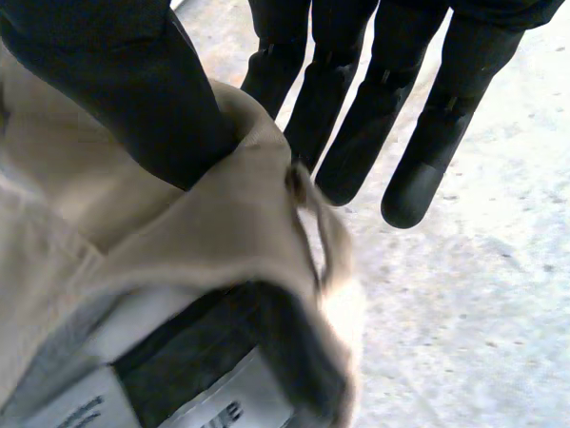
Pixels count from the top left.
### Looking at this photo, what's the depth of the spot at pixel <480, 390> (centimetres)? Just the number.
59.0

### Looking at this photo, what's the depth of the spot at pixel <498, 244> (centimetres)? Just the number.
61.9

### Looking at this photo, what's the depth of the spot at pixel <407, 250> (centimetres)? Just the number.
65.9

